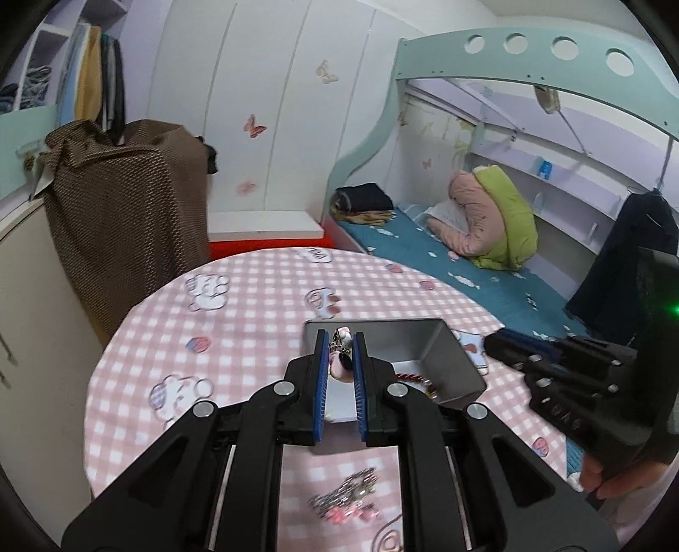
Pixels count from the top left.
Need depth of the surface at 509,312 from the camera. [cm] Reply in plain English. The surface at 509,312 appears at a camera distance of 96.7 cm.
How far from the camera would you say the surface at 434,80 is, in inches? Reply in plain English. Seen from the camera, the surface at 434,80 lies at a depth of 51.7 in.
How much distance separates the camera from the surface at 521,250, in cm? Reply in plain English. The camera sees the surface at 521,250 at a depth of 123.3 cm.
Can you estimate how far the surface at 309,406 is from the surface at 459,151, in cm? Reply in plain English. The surface at 459,151 and the surface at 309,406 are 218.8 cm apart.
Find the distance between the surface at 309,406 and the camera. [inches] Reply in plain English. Relative to the camera, the surface at 309,406 sits at a depth of 2.7 in.
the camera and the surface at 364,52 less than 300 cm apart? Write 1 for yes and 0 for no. 1
